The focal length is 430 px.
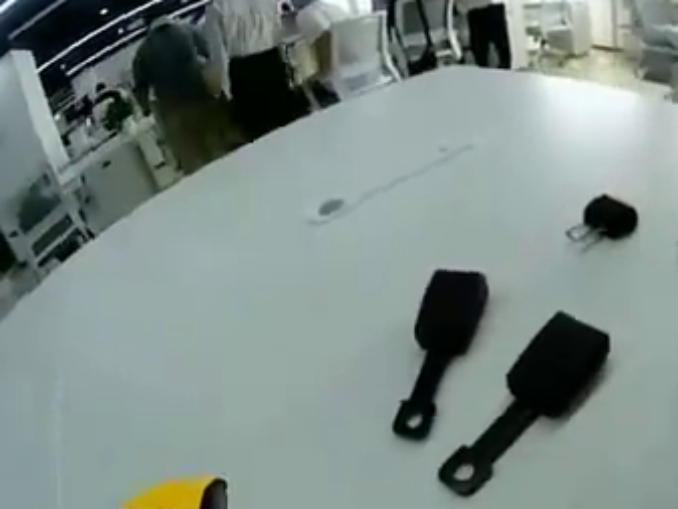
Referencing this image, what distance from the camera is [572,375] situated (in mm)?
240

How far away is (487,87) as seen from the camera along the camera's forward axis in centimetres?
82.5

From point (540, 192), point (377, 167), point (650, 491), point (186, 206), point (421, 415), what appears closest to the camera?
point (650, 491)

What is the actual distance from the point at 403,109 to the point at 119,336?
658 millimetres

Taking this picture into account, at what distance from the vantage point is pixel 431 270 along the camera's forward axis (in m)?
0.409

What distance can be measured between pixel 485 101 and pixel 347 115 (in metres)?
0.308

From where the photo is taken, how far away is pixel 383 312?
0.386m

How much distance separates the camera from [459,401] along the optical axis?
0.937ft

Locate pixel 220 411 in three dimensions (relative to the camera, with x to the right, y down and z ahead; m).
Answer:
(-0.115, 0.136, 0.363)

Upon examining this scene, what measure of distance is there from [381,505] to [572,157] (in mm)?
482

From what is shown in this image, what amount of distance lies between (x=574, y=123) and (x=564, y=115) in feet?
0.122

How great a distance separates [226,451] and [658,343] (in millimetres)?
361

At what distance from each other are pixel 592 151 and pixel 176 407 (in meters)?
0.592

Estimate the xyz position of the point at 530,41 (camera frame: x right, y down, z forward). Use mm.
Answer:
(1888, -2376, 3883)

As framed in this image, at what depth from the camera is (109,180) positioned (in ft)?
9.288

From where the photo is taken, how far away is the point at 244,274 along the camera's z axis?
525 mm

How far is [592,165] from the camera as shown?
46.5 cm

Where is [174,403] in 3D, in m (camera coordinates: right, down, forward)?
(-0.175, 0.141, 0.393)

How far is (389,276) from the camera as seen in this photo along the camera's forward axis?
42.3 cm

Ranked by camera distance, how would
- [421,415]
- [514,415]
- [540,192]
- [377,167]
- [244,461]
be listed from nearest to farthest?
[514,415] < [421,415] < [244,461] < [540,192] < [377,167]

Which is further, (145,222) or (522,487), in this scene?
(145,222)

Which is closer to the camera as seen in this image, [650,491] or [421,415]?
[650,491]
